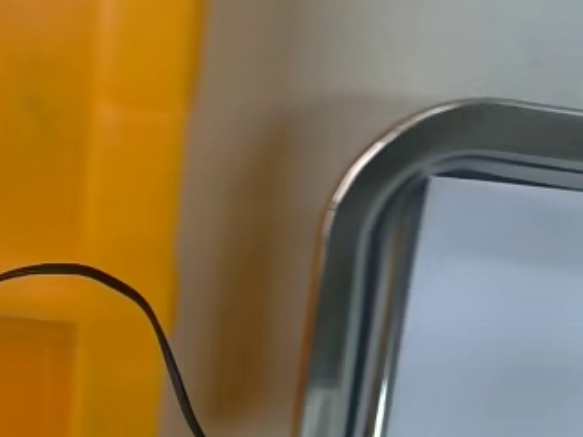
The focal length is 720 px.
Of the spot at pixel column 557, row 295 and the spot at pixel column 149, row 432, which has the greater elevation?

the spot at pixel column 149, row 432

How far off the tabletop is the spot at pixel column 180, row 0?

2.7 inches

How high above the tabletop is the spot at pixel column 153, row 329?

2.7 inches

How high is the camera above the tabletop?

7.7 inches

